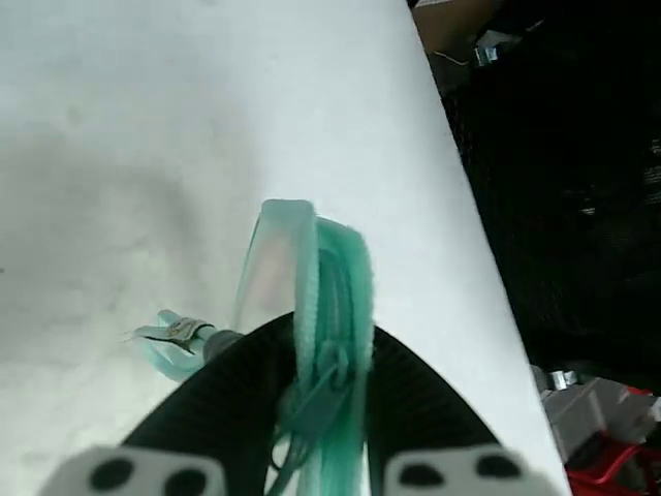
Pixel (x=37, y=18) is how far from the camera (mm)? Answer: 310 millimetres.
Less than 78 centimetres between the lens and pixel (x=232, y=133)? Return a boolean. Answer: True
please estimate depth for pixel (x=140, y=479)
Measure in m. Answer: 0.07 metres.
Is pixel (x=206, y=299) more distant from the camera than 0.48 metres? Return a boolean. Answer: False
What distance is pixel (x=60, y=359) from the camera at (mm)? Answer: 290 millimetres.
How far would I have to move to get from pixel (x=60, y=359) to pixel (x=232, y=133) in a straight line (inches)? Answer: 8 inches.
